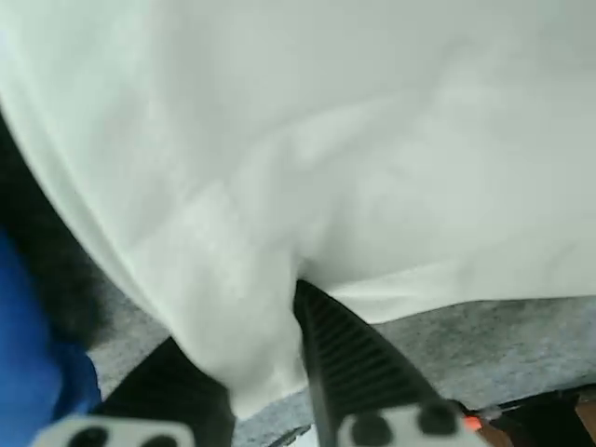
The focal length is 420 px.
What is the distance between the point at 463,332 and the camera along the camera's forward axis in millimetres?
157

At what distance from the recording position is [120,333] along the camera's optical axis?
0.372ft

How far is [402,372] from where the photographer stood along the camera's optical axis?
0.125 m

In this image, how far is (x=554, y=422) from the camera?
9.85 inches

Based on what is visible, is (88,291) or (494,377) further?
(494,377)

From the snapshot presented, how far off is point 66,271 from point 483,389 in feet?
0.672

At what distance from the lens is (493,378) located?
0.205 m

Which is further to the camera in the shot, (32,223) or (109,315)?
(109,315)

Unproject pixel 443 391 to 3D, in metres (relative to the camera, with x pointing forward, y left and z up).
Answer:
(0.206, -0.072, -0.082)

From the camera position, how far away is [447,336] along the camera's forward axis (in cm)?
15.7

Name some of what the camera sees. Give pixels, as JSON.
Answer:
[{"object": "white shirt", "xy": [307, 169]}]

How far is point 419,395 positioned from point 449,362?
0.220ft

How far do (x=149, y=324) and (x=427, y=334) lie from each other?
3.80 inches

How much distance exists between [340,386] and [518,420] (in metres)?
0.195

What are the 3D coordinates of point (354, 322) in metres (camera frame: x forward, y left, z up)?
(0.143, -0.020, -0.033)

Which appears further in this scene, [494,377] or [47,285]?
[494,377]

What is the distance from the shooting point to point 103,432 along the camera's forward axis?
0.327 feet

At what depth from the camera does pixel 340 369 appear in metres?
0.128
